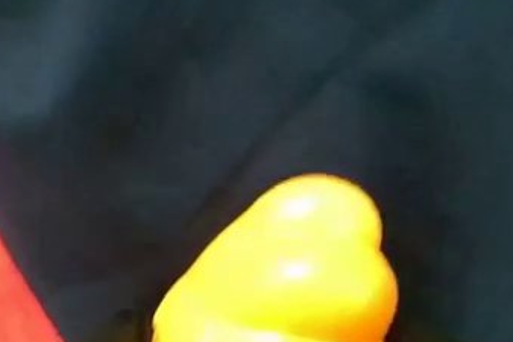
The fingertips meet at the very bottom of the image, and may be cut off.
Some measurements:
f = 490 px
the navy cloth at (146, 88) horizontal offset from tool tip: Left 2 cm.
